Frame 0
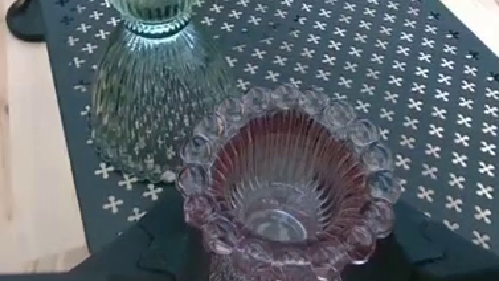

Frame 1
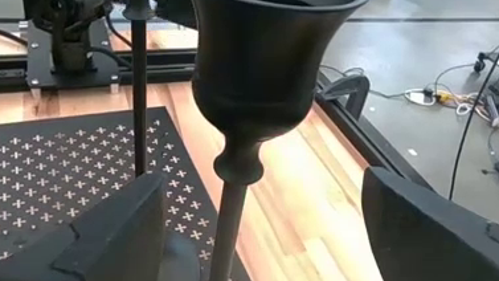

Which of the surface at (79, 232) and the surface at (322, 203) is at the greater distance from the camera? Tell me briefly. The surface at (322, 203) is further away.
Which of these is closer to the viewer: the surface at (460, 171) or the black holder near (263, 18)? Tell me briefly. The black holder near (263, 18), it seems.
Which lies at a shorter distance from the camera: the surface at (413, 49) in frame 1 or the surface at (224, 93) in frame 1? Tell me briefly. The surface at (224, 93) in frame 1, I think.
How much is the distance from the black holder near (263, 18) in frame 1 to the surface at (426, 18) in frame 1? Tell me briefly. Looks like 398 cm.
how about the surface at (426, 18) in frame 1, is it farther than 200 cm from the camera yes
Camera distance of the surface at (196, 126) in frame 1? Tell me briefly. 59 cm, roughly.
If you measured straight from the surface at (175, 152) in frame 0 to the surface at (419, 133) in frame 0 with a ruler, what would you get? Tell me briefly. About 11 cm apart.
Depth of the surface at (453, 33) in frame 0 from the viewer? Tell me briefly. The depth is 24 cm.
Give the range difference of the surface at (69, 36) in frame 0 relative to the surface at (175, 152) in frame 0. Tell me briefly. Around 5 cm deeper.
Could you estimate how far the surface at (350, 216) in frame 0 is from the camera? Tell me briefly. It's 8 cm away.
